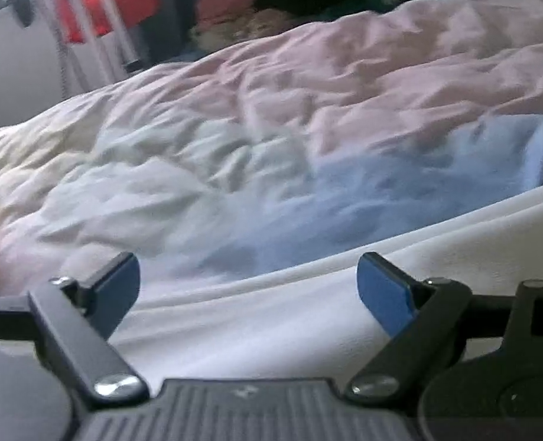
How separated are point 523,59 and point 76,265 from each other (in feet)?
1.37

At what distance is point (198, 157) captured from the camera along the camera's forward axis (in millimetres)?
353

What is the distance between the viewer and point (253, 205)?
29.2 centimetres

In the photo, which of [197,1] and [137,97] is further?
[197,1]

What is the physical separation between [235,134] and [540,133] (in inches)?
9.63

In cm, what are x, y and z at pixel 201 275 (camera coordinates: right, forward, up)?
(-4.0, 25.3, -3.3)

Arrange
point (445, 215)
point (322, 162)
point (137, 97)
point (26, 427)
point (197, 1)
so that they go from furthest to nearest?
point (197, 1) > point (137, 97) > point (322, 162) > point (445, 215) > point (26, 427)

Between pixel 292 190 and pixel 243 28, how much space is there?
0.94m

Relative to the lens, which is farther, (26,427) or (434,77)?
(434,77)

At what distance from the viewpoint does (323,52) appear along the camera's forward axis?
1.414ft

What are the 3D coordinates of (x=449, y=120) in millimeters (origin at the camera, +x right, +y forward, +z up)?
(135, 306, 71)

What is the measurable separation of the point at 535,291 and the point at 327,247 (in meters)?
0.16

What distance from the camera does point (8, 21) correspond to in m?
1.35

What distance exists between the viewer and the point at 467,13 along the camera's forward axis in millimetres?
422

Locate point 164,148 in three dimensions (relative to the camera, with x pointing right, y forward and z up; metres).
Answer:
(-0.094, 0.378, 0.063)

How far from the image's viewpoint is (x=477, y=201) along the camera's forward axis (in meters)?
0.23

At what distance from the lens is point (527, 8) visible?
0.40 metres

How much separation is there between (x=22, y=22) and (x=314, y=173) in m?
1.60

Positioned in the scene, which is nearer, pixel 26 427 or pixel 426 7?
pixel 26 427

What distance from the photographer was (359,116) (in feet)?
1.12

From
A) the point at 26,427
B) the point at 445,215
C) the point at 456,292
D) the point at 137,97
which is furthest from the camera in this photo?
the point at 137,97

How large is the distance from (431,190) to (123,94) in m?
0.39

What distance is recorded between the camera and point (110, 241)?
296 millimetres
